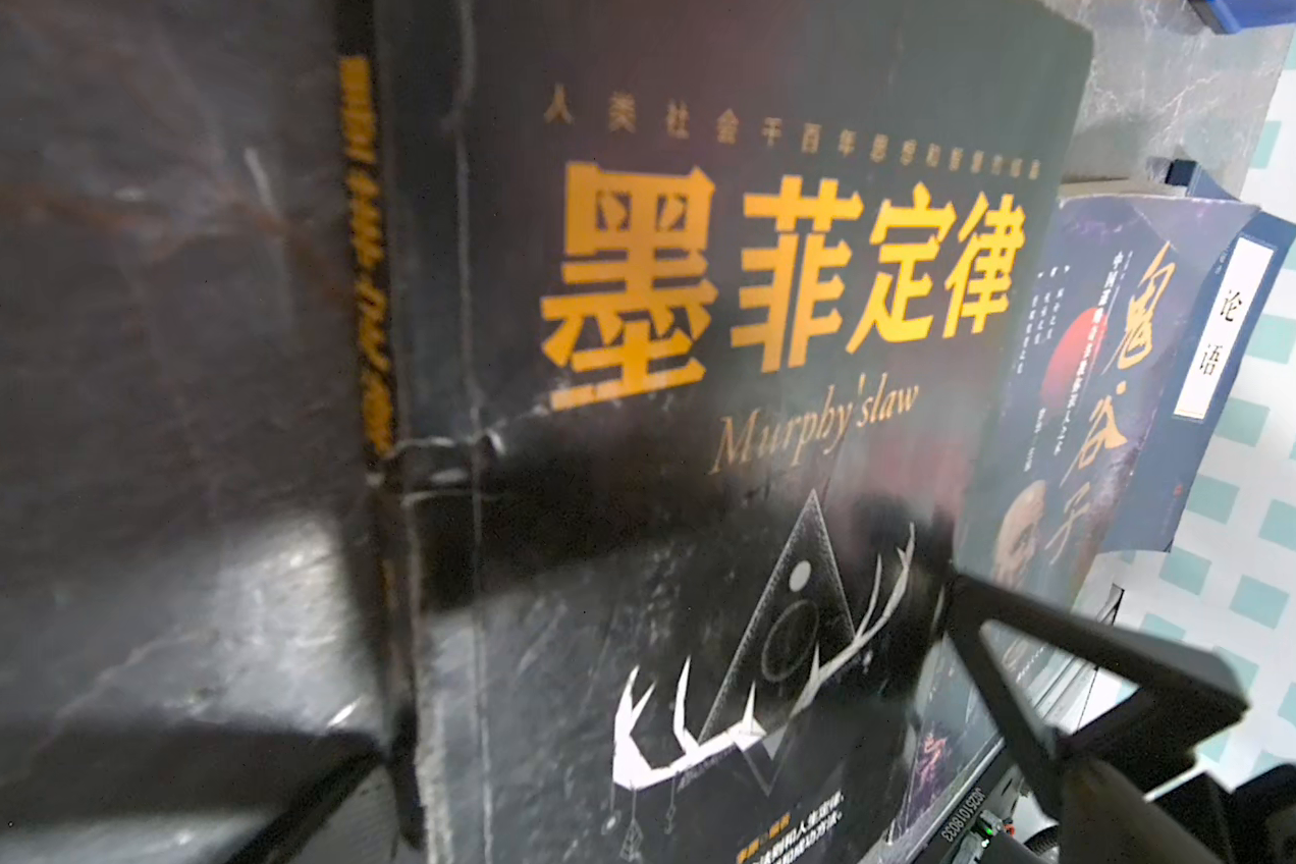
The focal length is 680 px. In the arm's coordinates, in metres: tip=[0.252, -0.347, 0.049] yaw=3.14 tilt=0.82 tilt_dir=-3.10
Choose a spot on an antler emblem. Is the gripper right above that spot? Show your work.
Antler emblem: pixel (754, 734)
Spot straight below the gripper: (608, 708)
Gap right in the image ≈ 0.035 m
Gap up in the image ≈ -0.033 m
Image right, in the arm's axes = (cos(yaw), sin(yaw)) = (cos(3.14), sin(3.14)) = (-1.000, 0.002)
Image up, in the arm's axes = (-sin(yaw), cos(yaw)) = (-0.002, -1.000)
Move = gap right × image right + gap up × image up = 0.035 × (-1.000, 0.002) + (-0.033) × (-0.002, -1.000) = (-0.035, 0.033) m
Target = tip + move = (0.252, -0.347) + (-0.035, 0.033) = (0.217, -0.314) m
Distance to move = √((-0.035)² + 0.033²) = 0.048 m
Lined up (within 0.02 m)? 0.048 ≥ 0.02, so no
